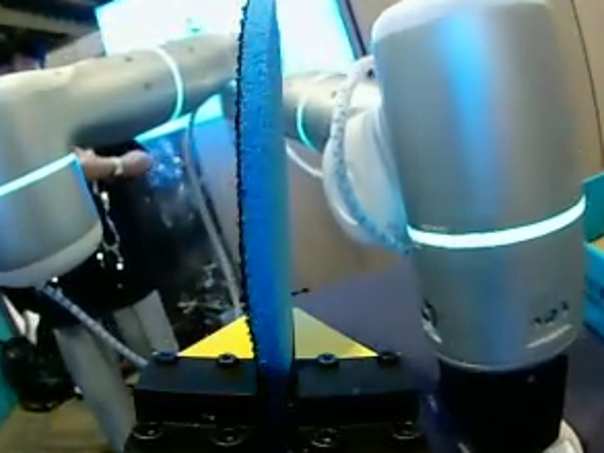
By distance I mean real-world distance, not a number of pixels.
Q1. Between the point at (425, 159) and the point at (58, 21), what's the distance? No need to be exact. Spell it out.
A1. Twenty feet.

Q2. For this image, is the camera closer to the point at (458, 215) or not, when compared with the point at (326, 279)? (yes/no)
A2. Yes.

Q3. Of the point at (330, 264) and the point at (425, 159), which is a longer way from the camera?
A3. The point at (330, 264).

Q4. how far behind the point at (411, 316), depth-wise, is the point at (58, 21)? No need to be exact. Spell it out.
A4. Thirteen feet.

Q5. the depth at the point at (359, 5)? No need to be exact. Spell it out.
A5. Six feet.

